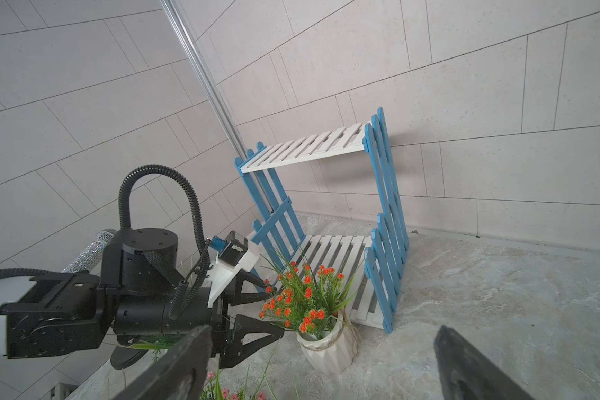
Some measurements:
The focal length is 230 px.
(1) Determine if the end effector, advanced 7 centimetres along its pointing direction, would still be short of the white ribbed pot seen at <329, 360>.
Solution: yes
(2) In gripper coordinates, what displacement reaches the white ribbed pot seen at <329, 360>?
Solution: right 0.8 centimetres / down 27.5 centimetres / forward 15.9 centimetres
